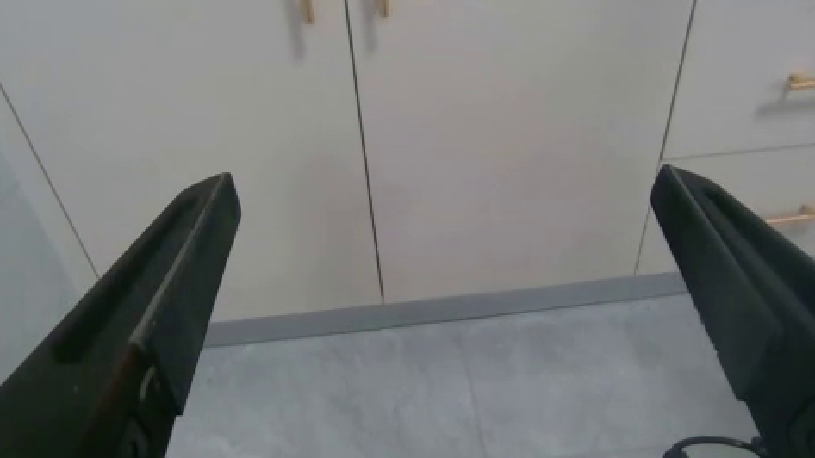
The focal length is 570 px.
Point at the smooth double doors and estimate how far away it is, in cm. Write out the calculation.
Pixel: (512, 102)
Opposite edges: (14, 108), (667, 108)
Apparent size = 667 - 14 = 653 px
True size ≈ 81.2 cm
Distance = focal length × true size / apparent size = 570 × 81.2 / 653 = 70.9 cm
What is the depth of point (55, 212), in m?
0.730
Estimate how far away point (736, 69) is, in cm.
73.3
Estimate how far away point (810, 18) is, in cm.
70.4
